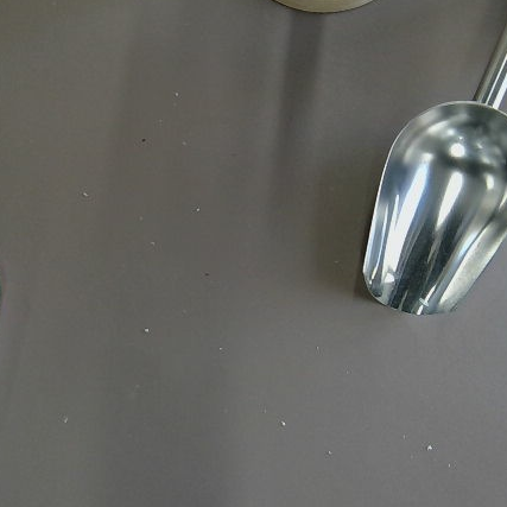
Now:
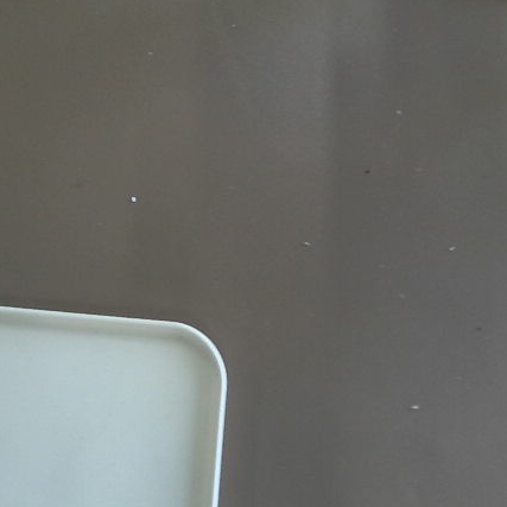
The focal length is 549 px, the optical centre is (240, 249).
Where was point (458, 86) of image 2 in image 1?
[228, 77]
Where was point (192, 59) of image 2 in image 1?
[15, 28]
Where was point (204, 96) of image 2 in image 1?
[20, 61]
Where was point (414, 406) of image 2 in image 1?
[146, 329]
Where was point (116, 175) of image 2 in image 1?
out of view
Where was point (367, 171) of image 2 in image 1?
[143, 140]
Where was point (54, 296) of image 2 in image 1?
out of view
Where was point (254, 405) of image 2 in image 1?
[22, 319]
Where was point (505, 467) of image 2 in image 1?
[208, 384]
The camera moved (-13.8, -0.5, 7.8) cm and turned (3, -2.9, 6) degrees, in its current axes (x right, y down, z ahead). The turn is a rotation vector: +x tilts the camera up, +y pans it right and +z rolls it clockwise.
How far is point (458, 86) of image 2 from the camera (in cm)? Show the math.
In image 1: (228, 77)
Lens distortion: small
Without the rotation = (228, 77) rotated by (-3, 2.9, -6) degrees = (240, 109)
Parallax in x = 240 - 458 = -218 px
Pixels from centre = 240 - 240 = 0 px
Depth = (focal length * move right - pixels from centre * move ahead) / parallax = (549 * (-13.8) - 0 * 7.8) / (-218) = (-7576.2 - 0) / (-218) = -7576.2 / (-218) = 34.8 cm
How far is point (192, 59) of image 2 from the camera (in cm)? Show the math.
In image 1: (15, 28)
Lens distortion: small
Without the rotation = (15, 28) rotated by (-3, 2.9, -6) degrees = (31, 87)
Parallax in x = 31 - 192 = -161 px
Pixels from centre = 31 - 240 = -209 px
Depth = (focal length * move right - pixels from centre * move ahead) / parallax = (549 * (-13.8) - (-209) * 7.8) / (-161) = (-7576.2 - (-1630.2)) / (-161) = -5946 / (-161) = 36.9 cm
